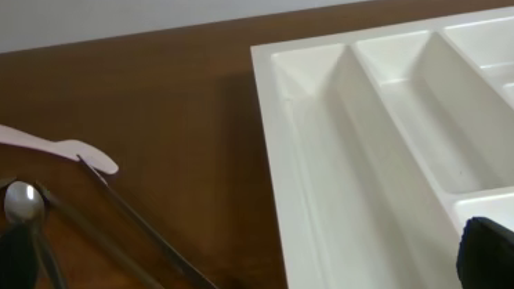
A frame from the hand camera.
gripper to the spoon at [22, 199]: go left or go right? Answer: Left.
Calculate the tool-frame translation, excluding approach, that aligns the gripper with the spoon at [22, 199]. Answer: Left by 17.5 cm, down by 15.8 cm.
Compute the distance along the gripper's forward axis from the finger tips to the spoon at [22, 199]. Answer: 19.8 cm.
